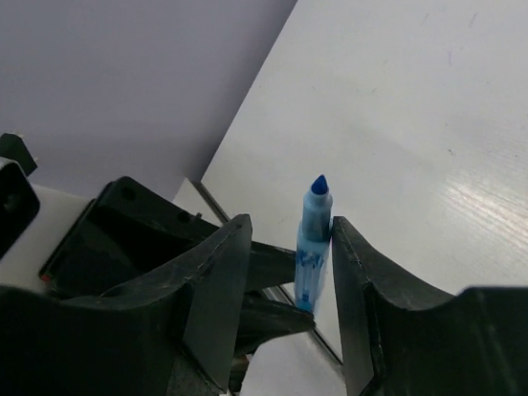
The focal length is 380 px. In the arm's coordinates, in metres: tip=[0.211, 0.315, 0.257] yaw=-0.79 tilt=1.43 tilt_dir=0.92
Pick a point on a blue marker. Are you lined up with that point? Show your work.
Blue marker: pixel (313, 231)
Spot straight below the gripper: (509, 304)
Error right in the picture ≈ 0.007 m (measured in the arm's xy plane; from this camera angle, the point appears left of the landing spot)
Error up in the picture ≈ -0.003 m
Picture right, in the arm's axes = (cos(yaw), sin(yaw)) = (cos(-0.79), sin(-0.79)) = (0.704, -0.710)
Picture up, in the arm's axes = (-sin(yaw), cos(yaw)) = (0.710, 0.704)
Move = error right × picture right + error up × picture up = 0.007 × (0.704, -0.710) + (-0.003) × (0.710, 0.704) = (0.003, -0.007) m
Goal = tip + move = (0.211, 0.315) + (0.003, -0.007) = (0.214, 0.308) m
Length of the move = √(0.003² + (-0.007)²) = 0.008 m
Lined up (within 0.02 m)? 0.008 < 0.02, so yes
